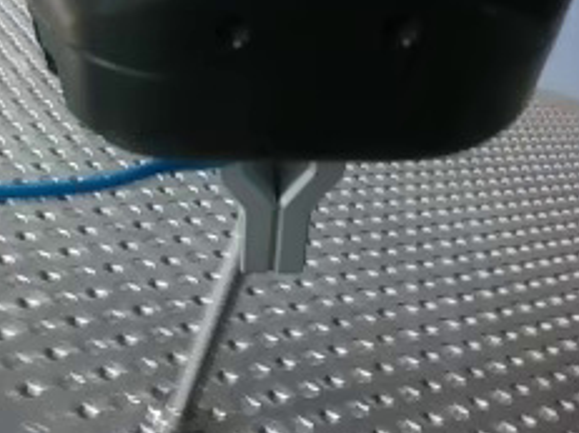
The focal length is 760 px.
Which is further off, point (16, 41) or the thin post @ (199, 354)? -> point (16, 41)
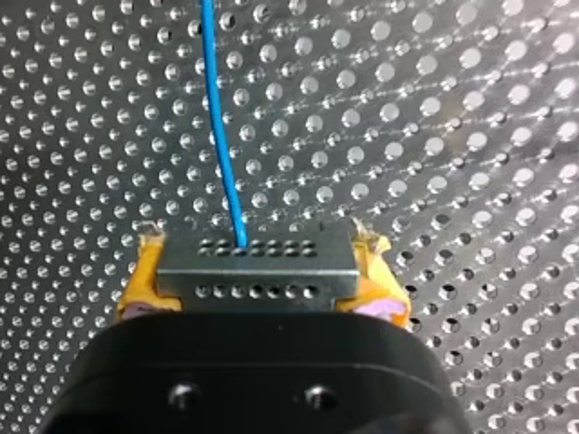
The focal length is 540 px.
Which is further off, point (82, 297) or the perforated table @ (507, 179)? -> point (82, 297)
